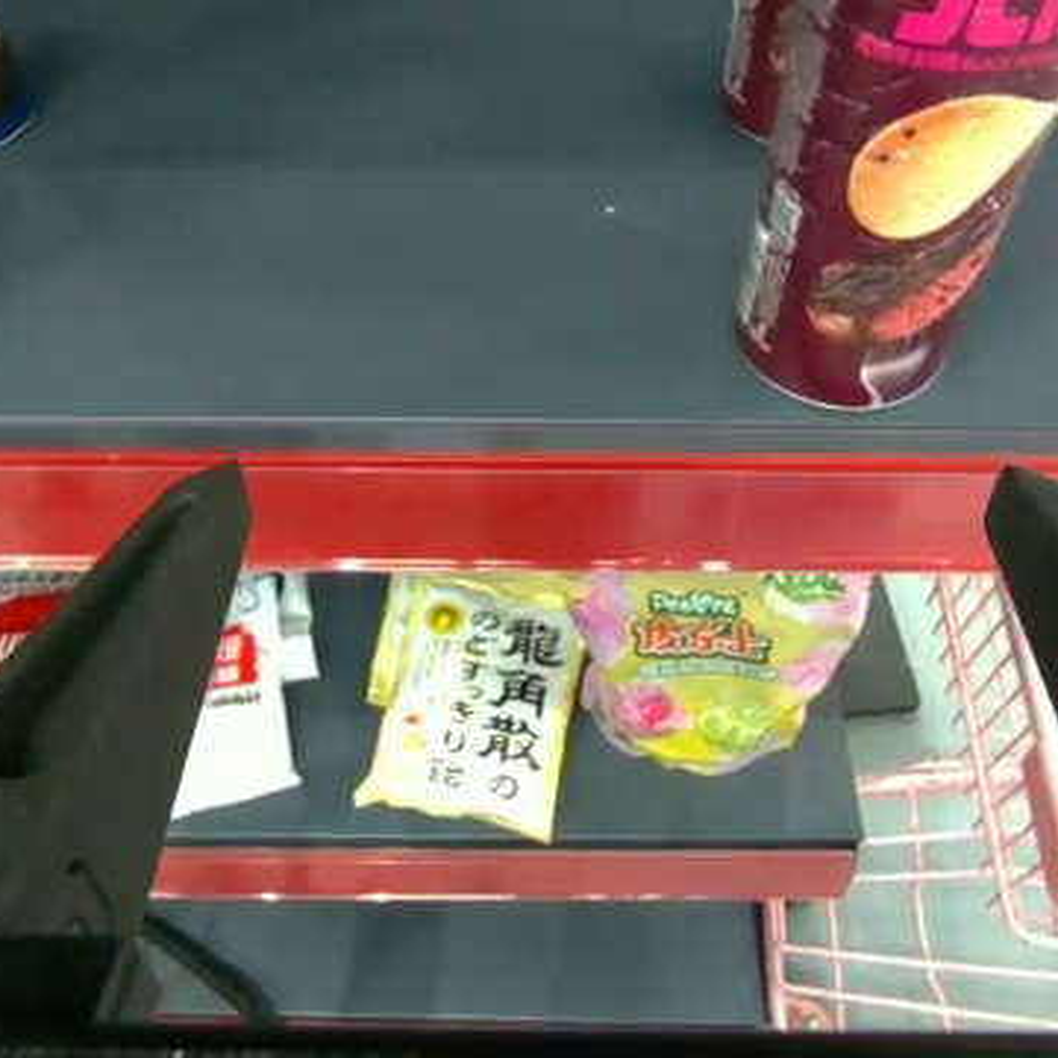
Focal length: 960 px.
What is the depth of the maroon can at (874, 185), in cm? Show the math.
Actual size ≈ 6.2 cm
Opposite edges: (768, 164), (1010, 213)
Apparent size = sqrt((1010 - 768)^2 + (213 - 164)^2) = 247 px
Distance = focal length * actual size / apparent size = 960 * 6.2 / 247 = 24.1 cm
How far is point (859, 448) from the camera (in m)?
0.281
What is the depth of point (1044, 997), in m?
1.016
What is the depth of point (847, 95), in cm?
21.5
